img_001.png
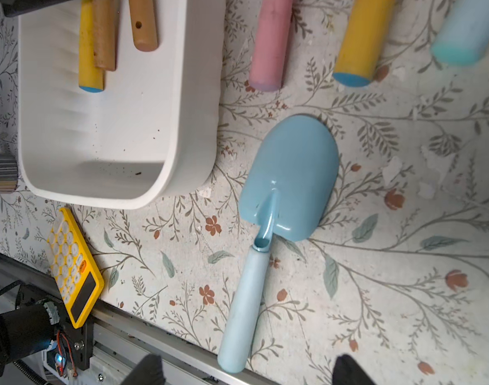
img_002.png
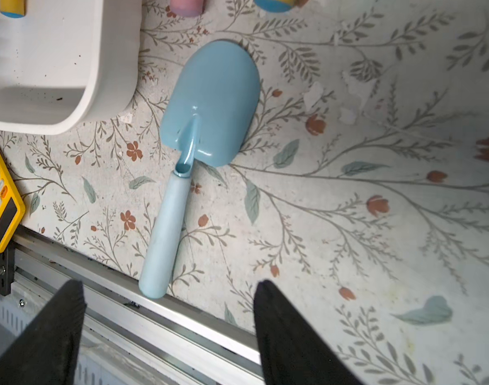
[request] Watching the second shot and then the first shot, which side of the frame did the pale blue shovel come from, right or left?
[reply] Left.
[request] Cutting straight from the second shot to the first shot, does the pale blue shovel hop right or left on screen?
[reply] Right.
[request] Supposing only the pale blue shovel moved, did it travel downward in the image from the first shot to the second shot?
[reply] No.
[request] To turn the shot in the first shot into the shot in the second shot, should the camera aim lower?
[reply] Yes.
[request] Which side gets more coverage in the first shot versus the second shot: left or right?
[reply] Left.
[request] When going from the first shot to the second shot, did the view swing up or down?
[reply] Down.
